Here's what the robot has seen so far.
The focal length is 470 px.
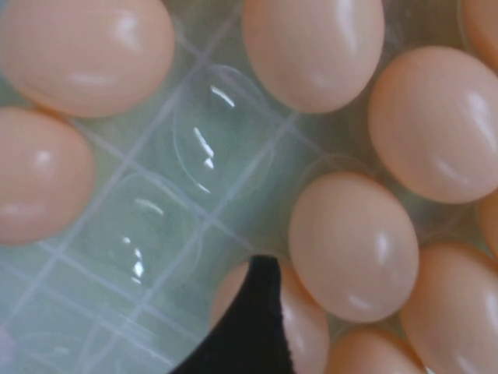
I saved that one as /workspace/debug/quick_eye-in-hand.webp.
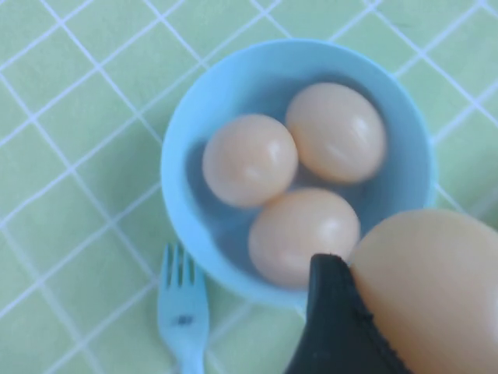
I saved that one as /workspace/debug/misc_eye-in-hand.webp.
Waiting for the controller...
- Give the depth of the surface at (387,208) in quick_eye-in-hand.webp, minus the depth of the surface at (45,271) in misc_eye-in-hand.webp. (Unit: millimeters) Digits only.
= -105
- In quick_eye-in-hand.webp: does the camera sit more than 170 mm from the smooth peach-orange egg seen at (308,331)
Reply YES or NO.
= NO
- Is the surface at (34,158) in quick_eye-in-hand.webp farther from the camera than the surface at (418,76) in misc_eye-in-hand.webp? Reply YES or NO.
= NO
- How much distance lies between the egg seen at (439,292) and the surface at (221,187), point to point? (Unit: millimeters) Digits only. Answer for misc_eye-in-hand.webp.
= 138
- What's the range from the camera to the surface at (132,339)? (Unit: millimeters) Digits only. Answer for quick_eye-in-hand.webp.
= 209
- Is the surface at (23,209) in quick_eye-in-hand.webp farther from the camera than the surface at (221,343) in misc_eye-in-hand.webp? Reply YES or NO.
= NO
